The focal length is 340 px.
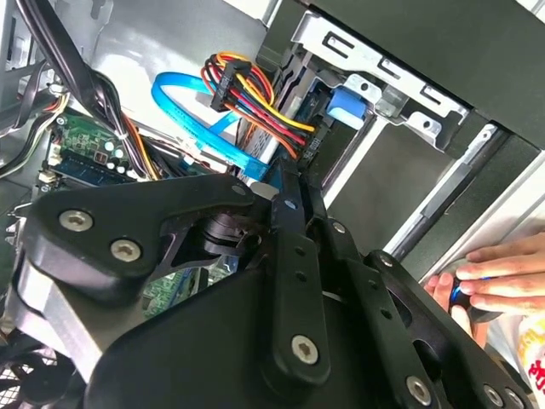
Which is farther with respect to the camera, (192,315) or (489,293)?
(489,293)

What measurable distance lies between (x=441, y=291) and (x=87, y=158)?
0.40 metres

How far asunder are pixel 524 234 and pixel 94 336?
18.57 inches

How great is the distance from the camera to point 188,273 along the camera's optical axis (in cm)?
35.9

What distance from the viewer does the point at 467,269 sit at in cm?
38.4

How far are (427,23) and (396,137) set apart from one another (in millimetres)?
130

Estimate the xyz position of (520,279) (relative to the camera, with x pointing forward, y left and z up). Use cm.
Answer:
(34.4, -25.7, -7.9)

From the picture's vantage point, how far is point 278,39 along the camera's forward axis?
125 millimetres

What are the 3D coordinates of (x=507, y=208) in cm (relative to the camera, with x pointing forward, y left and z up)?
(37.5, -26.6, -0.6)

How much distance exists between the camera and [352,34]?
0.12 meters

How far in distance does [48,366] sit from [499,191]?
15.99 inches

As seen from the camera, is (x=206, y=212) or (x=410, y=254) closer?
(x=206, y=212)

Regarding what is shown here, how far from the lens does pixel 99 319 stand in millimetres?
64

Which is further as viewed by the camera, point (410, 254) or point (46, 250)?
point (410, 254)

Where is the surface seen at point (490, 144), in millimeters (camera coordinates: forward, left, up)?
(150, -99, 26)

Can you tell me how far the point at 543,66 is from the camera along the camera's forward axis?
0.431 feet

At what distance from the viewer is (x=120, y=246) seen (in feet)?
0.23

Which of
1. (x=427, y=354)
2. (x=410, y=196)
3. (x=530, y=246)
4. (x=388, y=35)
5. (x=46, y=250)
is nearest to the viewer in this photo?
(x=46, y=250)

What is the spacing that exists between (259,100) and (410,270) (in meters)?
0.12

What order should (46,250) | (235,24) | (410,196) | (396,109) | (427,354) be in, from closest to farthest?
(46,250)
(427,354)
(396,109)
(410,196)
(235,24)

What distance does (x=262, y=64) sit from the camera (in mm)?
129

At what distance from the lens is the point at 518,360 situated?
1.973 ft

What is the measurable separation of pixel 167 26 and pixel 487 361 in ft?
0.96
